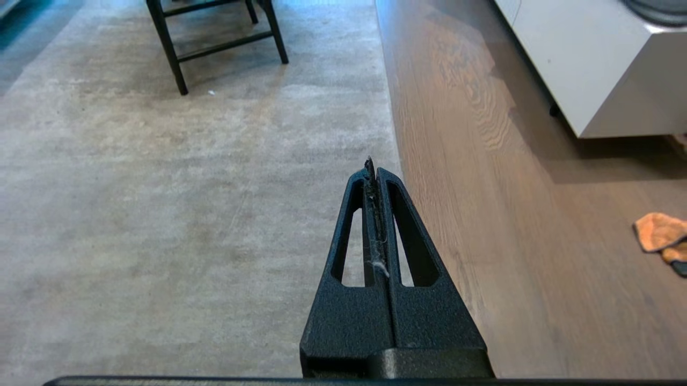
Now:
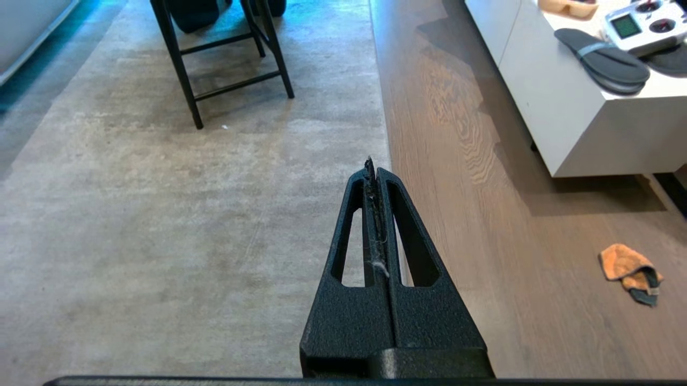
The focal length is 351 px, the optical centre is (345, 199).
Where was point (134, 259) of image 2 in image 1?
[105, 231]
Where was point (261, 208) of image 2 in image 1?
[249, 176]
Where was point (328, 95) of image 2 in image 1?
[325, 60]
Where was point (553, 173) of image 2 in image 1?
[578, 134]
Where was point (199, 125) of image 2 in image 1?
[184, 91]
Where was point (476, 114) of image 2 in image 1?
[488, 79]
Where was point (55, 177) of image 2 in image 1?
[21, 144]
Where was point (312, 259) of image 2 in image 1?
[305, 231]
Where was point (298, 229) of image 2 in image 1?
[291, 198]
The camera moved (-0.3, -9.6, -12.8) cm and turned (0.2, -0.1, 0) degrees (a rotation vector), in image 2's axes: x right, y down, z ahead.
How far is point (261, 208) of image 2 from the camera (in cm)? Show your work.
In image 1: (249, 176)
Lens distortion: small
Without the rotation = (249, 176) rotated by (-0.2, 0.1, 0) degrees = (250, 177)
Parallax in y = 177 - 208 = -31 px
Pixels from centre = 177 - 199 = -22 px
Depth = (focal length * move down - pixels from centre * move ahead) / parallax = (351 * (-9.6) - (-22) * (-12.8)) / (-31) = (-3369.6 - 281.6) / (-31) = -3651.2 / (-31) = 117.8 cm
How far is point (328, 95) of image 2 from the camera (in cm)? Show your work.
In image 1: (325, 60)
Lens distortion: small
Without the rotation = (325, 60) rotated by (-0.2, 0.1, 0) degrees = (326, 61)
Parallax in y = 61 - 95 = -34 px
Pixels from centre = 61 - 199 = -138 px
Depth = (focal length * move down - pixels from centre * move ahead) / parallax = (351 * (-9.6) - (-138) * (-12.8)) / (-34) = (-3369.6 - 1766.4) / (-34) = -5136 / (-34) = 151.1 cm
